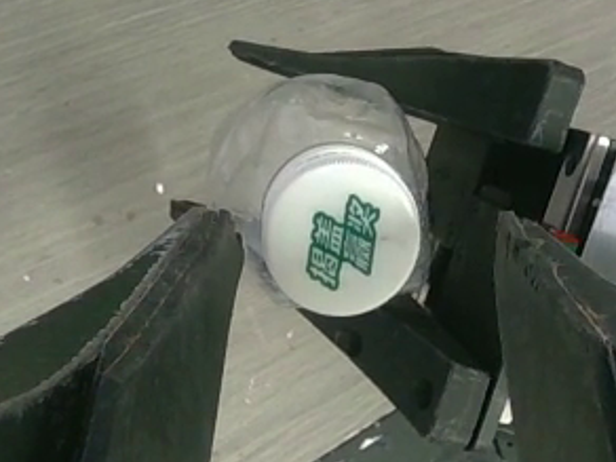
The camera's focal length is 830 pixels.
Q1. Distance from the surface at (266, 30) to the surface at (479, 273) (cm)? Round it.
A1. 29 centimeters or so.

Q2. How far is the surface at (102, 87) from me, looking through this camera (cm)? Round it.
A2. Estimated at 44 centimeters.

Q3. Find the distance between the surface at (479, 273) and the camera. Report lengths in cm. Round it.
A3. Depth: 23 centimeters.

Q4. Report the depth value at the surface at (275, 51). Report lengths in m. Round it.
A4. I'd say 0.26 meters.

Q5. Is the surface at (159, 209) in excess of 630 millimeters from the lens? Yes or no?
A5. No.

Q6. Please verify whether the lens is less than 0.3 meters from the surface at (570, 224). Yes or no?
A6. Yes.

